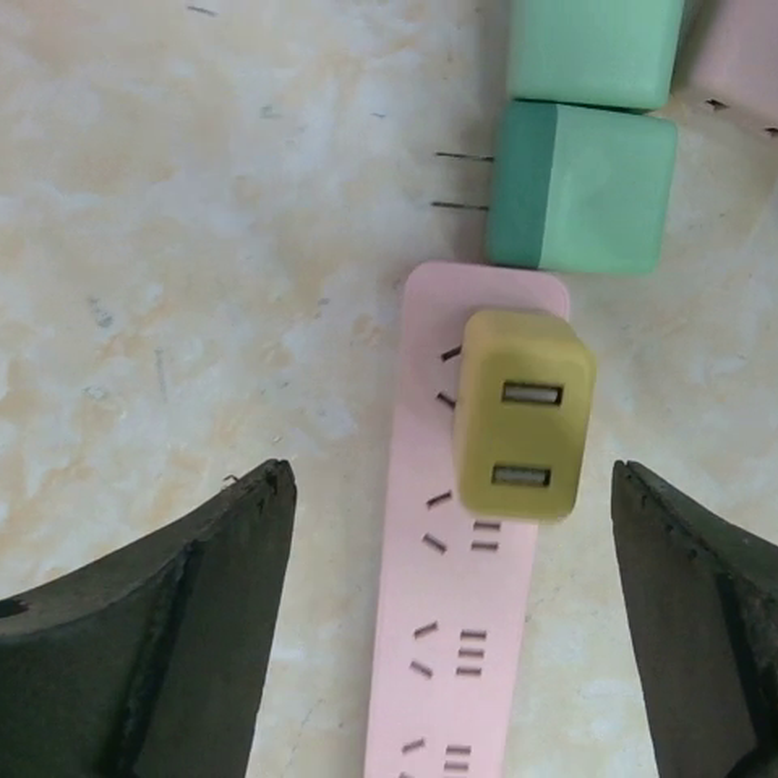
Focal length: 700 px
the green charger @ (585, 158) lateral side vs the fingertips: Right.
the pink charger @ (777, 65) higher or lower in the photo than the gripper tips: Higher.
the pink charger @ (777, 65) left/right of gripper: Right.
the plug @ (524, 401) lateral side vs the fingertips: Right.
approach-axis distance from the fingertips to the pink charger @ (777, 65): 88mm.
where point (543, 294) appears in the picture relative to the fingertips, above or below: Above.
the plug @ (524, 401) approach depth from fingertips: 9mm.
